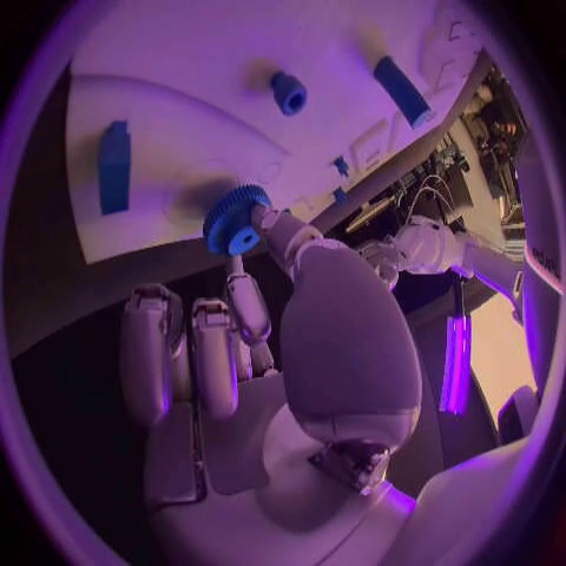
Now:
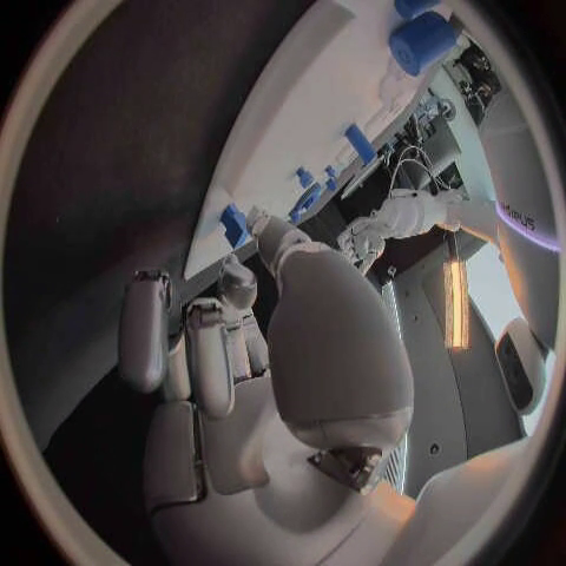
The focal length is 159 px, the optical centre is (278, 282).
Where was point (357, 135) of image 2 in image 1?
[399, 73]
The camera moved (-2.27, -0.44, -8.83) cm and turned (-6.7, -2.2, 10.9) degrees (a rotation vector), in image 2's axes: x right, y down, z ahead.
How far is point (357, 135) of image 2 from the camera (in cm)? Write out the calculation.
Match in image 1: (399, 73)
Lens distortion: too large to triangulate
Estimated depth ≈ 11.9 cm
